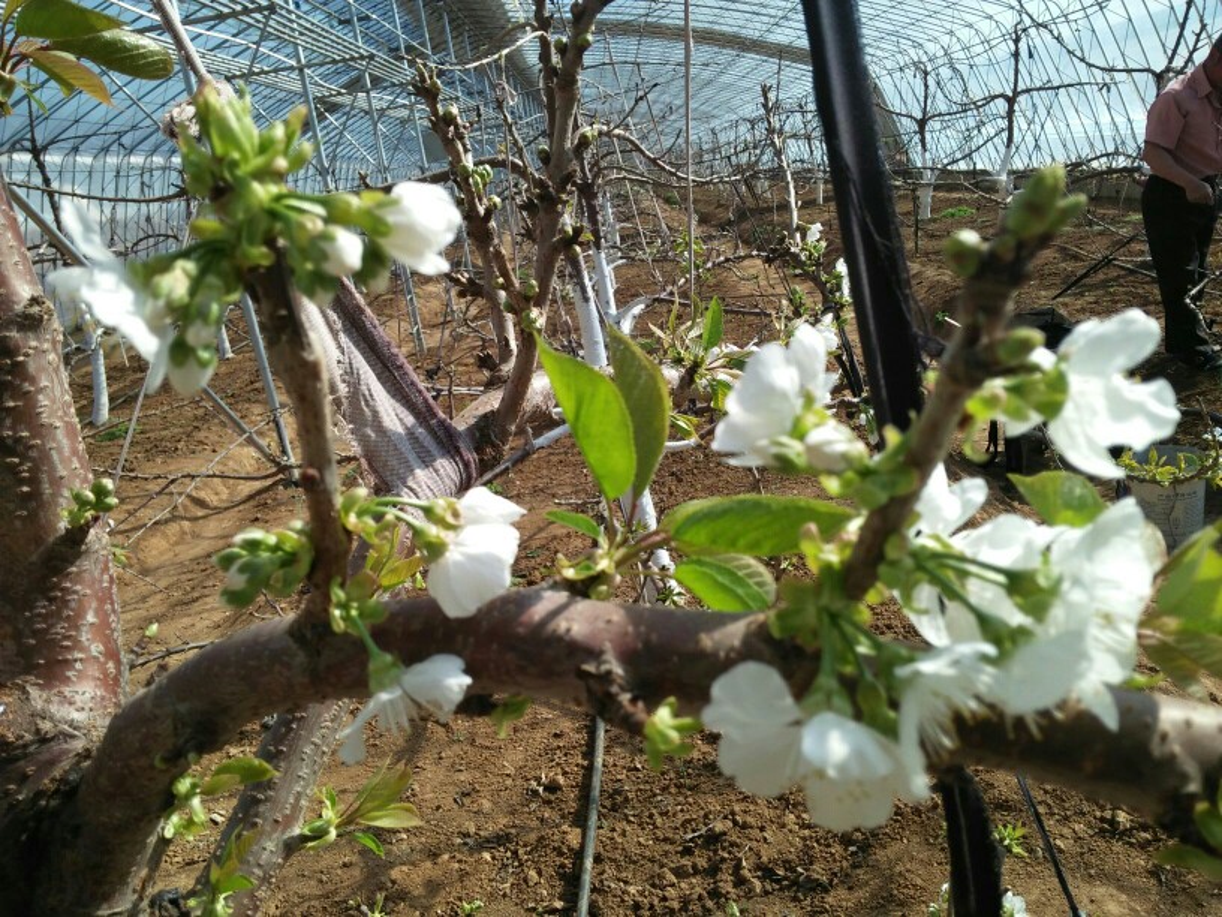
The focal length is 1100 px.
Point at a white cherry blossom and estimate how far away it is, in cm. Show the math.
Pixel: (1105, 598)
Edges: (1096, 715), (1114, 505)
Size in the image = √((1114 − 1096)² + (715 − 505)²) = 211 px
Actual size ≈ 4.3 cm
Depth = focal length × actual size / size in the image = 1100 × 4.3 / 211 = 22.4 cm
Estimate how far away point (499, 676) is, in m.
0.276
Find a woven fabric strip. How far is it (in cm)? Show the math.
Pixel: (390, 408)
Edges: (333, 301), (442, 495)
Size in the image = √((442 − 333)² + (495 − 301)²) = 223 px
Actual size ≈ 11.2 cm
Depth = focal length × actual size / size in the image = 1100 × 11.2 / 223 = 55.2 cm
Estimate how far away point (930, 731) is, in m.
0.238
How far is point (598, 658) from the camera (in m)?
0.261
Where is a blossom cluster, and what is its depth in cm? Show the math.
Pixel: (950, 580)
Edges: (774, 791), (1156, 333)
Size in the image = √((1156 − 774)² + (791 − 333)²) = 596 px
Actual size ≈ 12.3 cm
Depth = focal length × actual size / size in the image = 1100 × 12.3 / 596 = 22.7 cm
